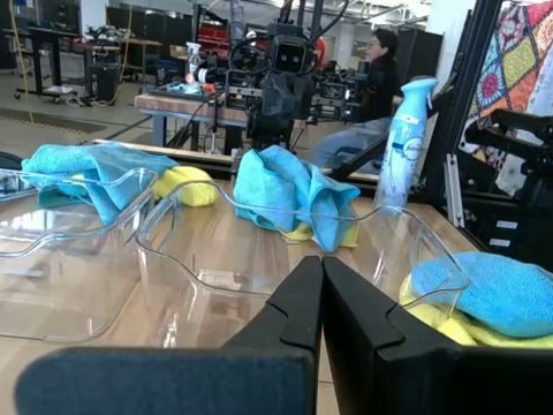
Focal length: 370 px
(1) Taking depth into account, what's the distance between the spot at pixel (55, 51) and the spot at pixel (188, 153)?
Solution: Just about 4.260 meters.
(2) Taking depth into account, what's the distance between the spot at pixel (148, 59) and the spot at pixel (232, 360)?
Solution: Just about 4.658 meters.
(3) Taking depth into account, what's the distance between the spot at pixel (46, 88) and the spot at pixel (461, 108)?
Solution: Just about 4.720 meters.
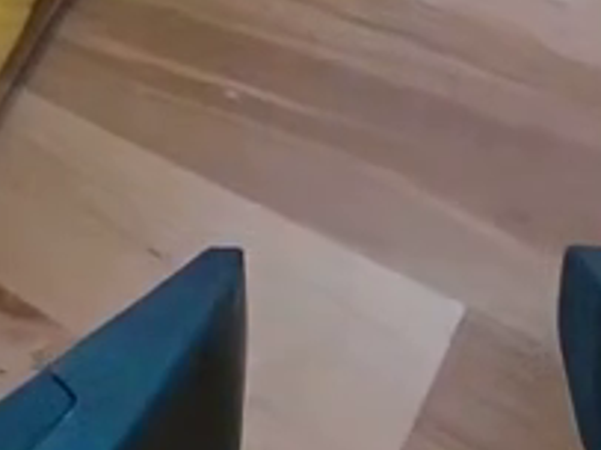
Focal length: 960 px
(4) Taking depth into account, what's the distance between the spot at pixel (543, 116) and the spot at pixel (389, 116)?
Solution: Just about 0.032 meters.
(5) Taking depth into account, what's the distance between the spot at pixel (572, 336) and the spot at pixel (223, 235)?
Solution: Just about 0.117 meters.
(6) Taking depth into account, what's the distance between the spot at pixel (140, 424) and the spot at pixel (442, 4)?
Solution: Just about 0.149 meters.
